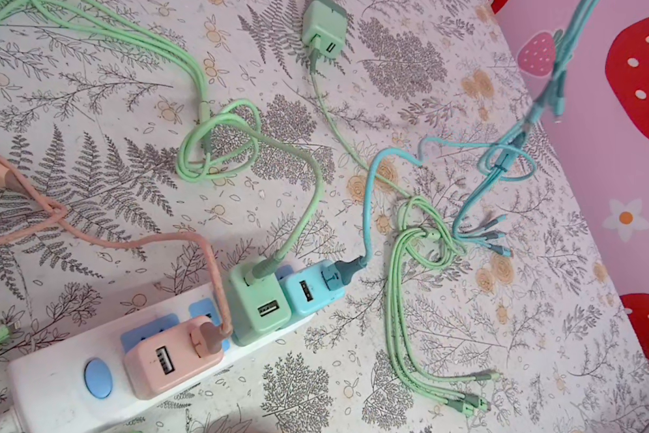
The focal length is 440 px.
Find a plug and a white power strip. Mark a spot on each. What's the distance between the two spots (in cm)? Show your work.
Plug: at (324, 21), depth ~ 43.5 cm
White power strip: at (64, 415), depth ~ 22.2 cm
Difference across the image ~ 31.9 cm
Depth difference = 43.5 - 22.2 = 21.3 cm
Straight-line distance = sqrt(difference across the image**2 + depth difference**2) = sqrt(31.9**2 + 21.3**2) = 38.4 cm
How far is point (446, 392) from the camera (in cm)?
39.8
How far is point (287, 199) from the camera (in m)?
0.38
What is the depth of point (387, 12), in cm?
54.9
